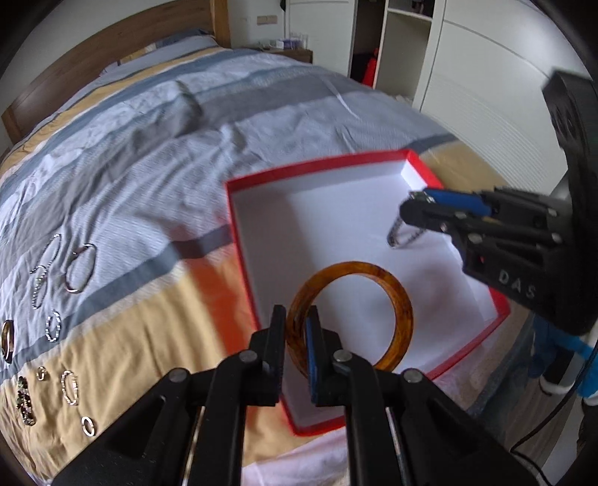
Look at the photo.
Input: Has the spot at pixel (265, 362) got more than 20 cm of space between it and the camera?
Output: no
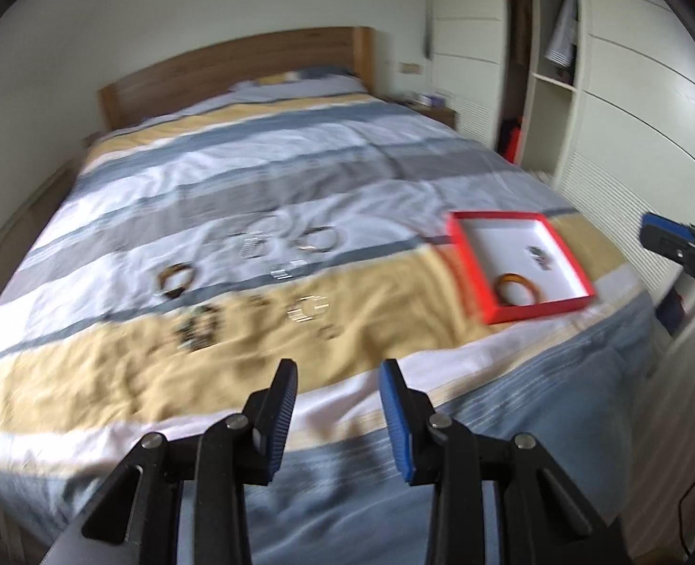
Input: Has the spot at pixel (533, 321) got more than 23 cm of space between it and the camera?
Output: yes
